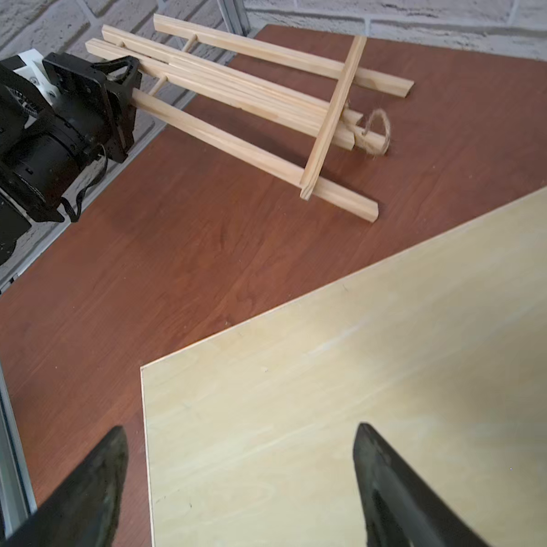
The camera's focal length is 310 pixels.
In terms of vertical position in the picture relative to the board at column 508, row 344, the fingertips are further down.
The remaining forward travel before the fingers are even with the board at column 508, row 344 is 12.4 cm.
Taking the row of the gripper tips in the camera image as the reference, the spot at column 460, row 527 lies below it.
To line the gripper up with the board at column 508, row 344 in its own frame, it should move 20.1 cm right and 6.5 cm down.
